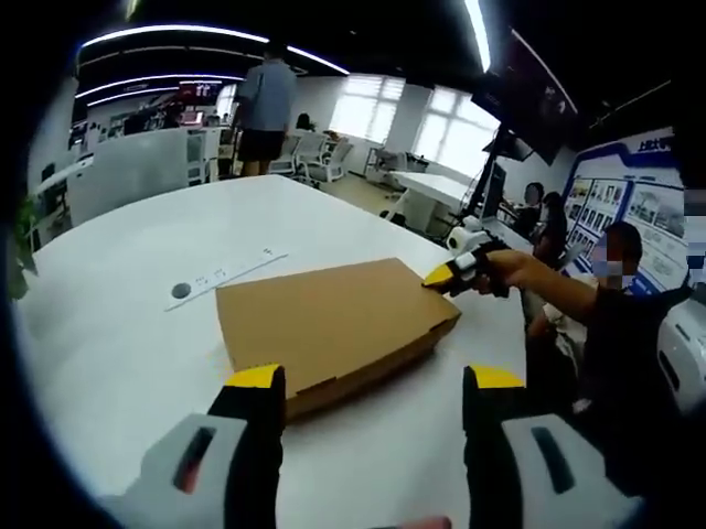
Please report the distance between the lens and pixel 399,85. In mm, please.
4073 mm
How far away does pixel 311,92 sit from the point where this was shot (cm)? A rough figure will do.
485 cm
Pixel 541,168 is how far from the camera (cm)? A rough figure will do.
336 cm
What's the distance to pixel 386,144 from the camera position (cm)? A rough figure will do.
477 cm
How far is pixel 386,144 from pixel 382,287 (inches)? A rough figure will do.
208 in
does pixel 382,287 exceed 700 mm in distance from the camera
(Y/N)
N
